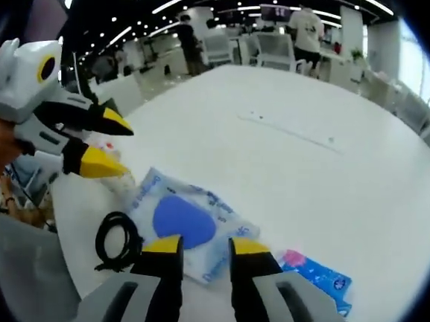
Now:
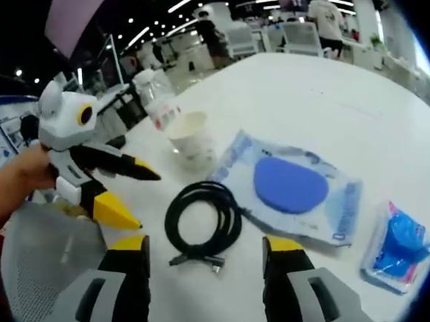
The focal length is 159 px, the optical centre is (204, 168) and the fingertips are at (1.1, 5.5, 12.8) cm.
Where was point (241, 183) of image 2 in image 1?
[145, 216]
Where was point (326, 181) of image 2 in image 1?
[214, 224]
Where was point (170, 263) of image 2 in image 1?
[95, 269]
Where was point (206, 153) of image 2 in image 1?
[123, 187]
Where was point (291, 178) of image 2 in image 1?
[182, 217]
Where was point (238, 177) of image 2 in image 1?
[143, 211]
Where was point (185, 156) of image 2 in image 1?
[109, 188]
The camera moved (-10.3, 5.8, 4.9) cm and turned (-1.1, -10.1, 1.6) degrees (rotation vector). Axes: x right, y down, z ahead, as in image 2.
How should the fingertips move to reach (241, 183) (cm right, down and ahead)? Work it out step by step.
Match in image 1: (145, 216)
Lens distortion: too large to triangulate
Estimated depth ≈ 21.3 cm
Right of the camera = (x - centre x) · depth / focal length = (241 - 204) · 21.3 / 159 = 5.0 cm
Down from the camera = (y - centre y) · depth / focal length = (183 - 168) · 21.3 / 159 = 2.0 cm
From the fingertips = (right, down, depth) - fingertips = (5.0, 2.0, 21.3) - (1.1, 5.5, 12.8) = (3.9, -3.5, 8.5) cm
Between the fingers? no
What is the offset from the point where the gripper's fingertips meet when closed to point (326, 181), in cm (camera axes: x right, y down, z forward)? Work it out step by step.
Match in image 1: (214, 224)
Lens distortion: too large to triangulate
Estimated depth ≈ 16.1 cm
Right of the camera ≈ 15.8 cm
Down from the camera ≈ 1.7 cm
From the fingertips = (right, down, depth) - fingertips = (15.8, 1.7, 16.1) - (1.1, 5.5, 12.8) = (14.7, -3.8, 3.3) cm
Between the fingers? no
